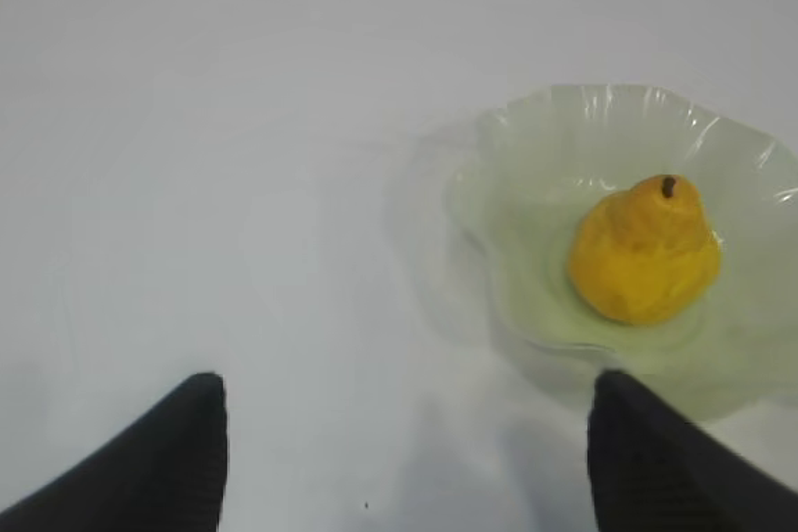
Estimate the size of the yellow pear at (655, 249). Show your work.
Real span ~ 7.0 cm
Edges: (574, 286), (709, 226)
Span in the image = sqrt((709 - 574)**2 + (286 - 226)**2) = 148 px
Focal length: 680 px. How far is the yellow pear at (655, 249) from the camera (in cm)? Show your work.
Depth = focal length * real span / span in the image = 680 * 7.0 / 148 = 32.2 cm
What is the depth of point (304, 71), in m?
0.471
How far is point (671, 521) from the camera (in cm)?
8.9
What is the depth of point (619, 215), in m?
0.331
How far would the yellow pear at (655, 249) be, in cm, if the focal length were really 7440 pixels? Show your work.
Depth = focal length * real span / span in the image = 7440 * 7.0 / 148 = 351.9 cm
